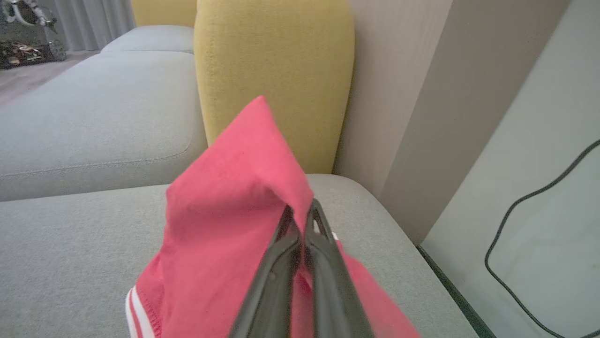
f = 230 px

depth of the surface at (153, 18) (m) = 2.131
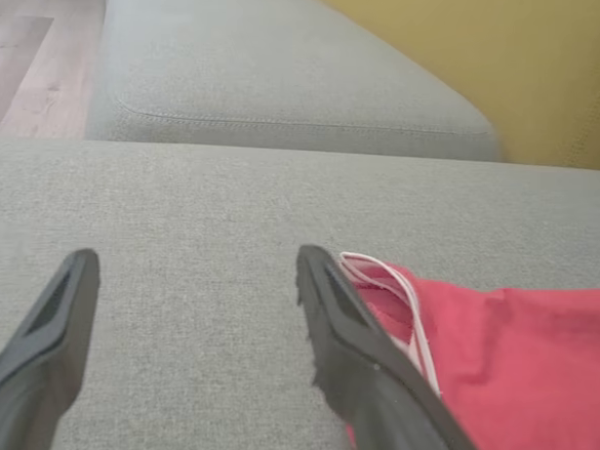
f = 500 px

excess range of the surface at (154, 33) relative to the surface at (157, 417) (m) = 0.566
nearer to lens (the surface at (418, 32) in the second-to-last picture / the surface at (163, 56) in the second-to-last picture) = surface at (418, 32) in the second-to-last picture
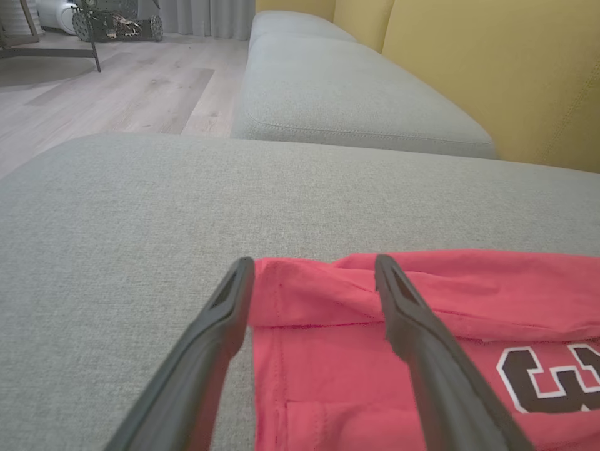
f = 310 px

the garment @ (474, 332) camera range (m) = 0.177
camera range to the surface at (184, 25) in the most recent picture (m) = 3.191
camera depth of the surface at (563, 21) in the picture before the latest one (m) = 0.726
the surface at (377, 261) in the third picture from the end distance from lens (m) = 0.302
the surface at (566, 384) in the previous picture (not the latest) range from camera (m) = 0.233
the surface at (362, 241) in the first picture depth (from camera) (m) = 0.332
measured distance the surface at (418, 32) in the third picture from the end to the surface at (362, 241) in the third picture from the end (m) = 0.327
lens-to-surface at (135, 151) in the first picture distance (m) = 0.502
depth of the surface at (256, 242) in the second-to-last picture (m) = 0.318
